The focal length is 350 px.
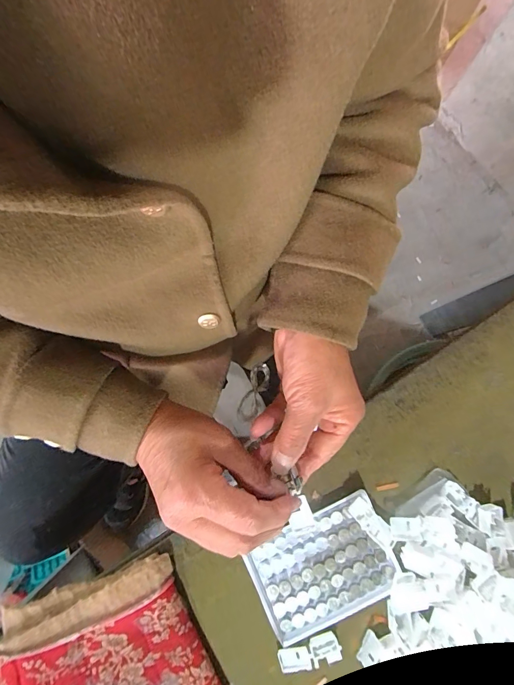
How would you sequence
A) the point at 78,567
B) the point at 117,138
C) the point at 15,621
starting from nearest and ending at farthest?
the point at 117,138 < the point at 15,621 < the point at 78,567

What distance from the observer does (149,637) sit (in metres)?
0.30

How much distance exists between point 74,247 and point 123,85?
0.08m

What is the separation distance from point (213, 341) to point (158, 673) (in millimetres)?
287

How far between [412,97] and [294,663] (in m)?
0.47

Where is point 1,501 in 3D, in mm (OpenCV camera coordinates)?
(-278, 173, 383)

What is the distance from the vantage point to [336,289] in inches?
9.79

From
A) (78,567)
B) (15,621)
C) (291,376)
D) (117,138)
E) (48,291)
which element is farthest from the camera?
(78,567)

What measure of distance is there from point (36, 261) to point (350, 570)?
350 mm

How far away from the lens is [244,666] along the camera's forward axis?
12.41 inches

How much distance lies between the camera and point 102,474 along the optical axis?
1.470ft

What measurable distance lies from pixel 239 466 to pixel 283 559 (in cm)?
14.2

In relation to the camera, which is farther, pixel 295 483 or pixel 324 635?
pixel 324 635

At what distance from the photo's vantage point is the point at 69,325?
25.2cm

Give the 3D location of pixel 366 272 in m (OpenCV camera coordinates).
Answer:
(0.077, -0.050, 0.249)

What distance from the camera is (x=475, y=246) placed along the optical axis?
3.623 ft

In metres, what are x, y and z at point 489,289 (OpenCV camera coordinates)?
(0.491, -0.111, 0.742)

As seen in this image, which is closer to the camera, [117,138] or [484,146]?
[117,138]

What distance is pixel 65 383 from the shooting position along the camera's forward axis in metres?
0.25

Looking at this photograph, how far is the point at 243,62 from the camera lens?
0.16 m

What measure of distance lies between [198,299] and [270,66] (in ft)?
0.46

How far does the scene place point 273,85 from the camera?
6.69 inches

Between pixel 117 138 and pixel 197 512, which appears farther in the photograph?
pixel 197 512
